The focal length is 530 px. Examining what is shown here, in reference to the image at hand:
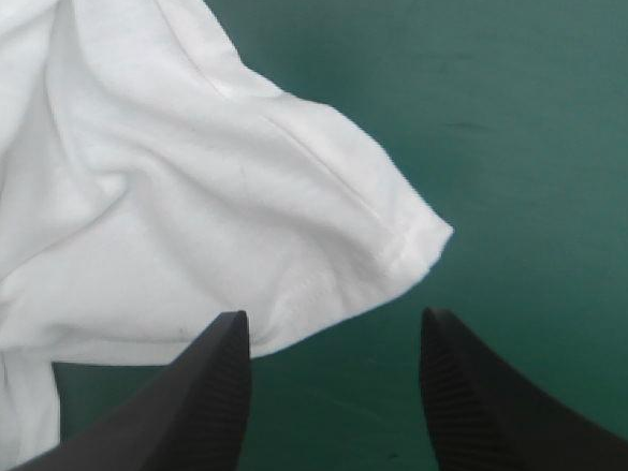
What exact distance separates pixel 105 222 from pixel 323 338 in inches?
3.24

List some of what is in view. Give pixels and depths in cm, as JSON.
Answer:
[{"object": "T-shirt", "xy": [174, 191], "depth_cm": 16.3}]

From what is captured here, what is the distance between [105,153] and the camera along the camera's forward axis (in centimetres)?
16.0

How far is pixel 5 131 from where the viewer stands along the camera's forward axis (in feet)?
0.522

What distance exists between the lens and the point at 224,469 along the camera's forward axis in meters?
0.102

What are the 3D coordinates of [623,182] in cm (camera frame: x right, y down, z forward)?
(10.1, -1.7, 17.2)

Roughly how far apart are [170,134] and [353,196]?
5.8 centimetres

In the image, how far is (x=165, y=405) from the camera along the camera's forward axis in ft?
0.272

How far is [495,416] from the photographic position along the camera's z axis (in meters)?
0.077

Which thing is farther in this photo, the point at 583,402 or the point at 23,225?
the point at 583,402

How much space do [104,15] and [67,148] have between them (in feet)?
0.133

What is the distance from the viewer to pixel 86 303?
173mm

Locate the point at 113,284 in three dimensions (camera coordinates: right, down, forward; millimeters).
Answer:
(-64, 16, 172)

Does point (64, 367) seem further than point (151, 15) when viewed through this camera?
Yes

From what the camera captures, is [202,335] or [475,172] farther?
[475,172]

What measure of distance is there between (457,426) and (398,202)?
0.264 ft

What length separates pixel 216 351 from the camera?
9.9cm

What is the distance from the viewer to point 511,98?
0.537 ft
